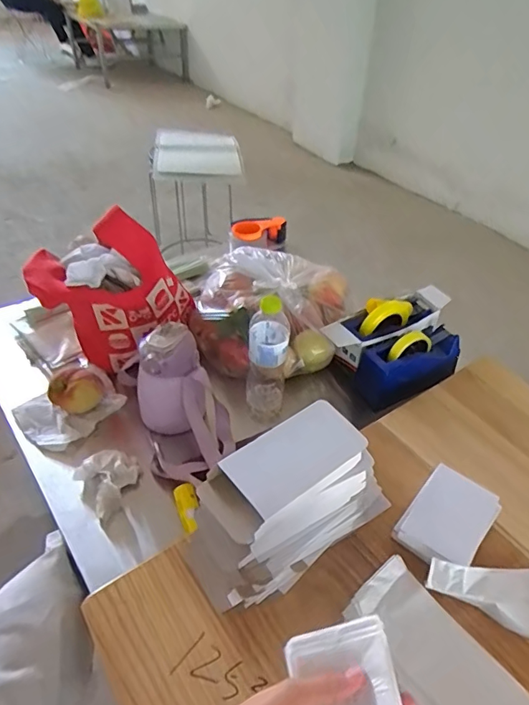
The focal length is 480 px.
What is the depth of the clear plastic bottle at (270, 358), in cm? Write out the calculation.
Edge pixels: (272, 294), (264, 423)
True size across the line of sight ≈ 21.8 cm
Size in pixels = √((272 − 264)² + (423 − 294)²) = 129 px
Distance from the camera = focal length × true size ÷ size in pixels = 480 × 21.8 ÷ 129 = 81.1 cm
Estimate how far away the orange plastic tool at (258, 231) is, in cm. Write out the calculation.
Edge pixels: (230, 230), (286, 230)
True size across the line of sight ≈ 15.2 cm
Size in pixels = 286 − 230 = 56 px
Distance from the camera = focal length × true size ÷ size in pixels = 480 × 15.2 ÷ 56 = 130.3 cm
